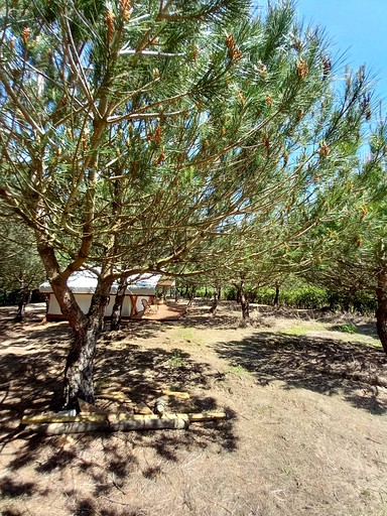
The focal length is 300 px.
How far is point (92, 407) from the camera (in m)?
3.73
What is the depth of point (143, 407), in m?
4.04
